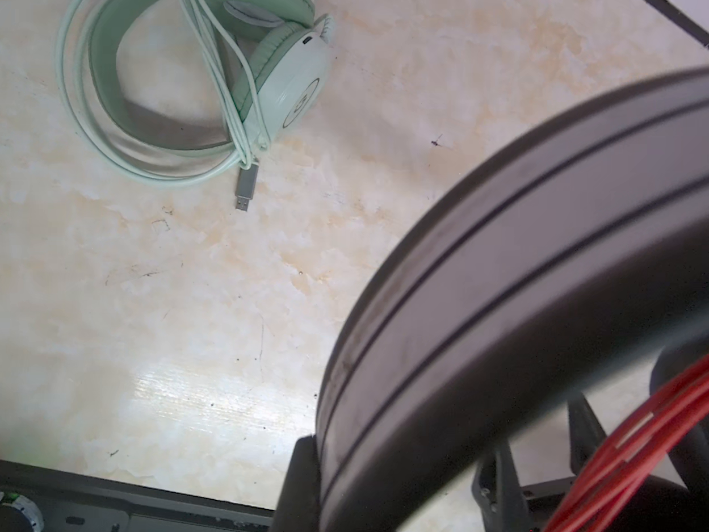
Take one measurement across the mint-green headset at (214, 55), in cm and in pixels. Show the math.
Real size ≈ 24.9 cm
Edges: (61, 95), (333, 25)
Size in the image = sqrt((333 - 61)^2 + (95 - 25)^2) = 281 px
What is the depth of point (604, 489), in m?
0.126
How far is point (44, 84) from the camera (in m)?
0.333
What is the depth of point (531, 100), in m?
0.469
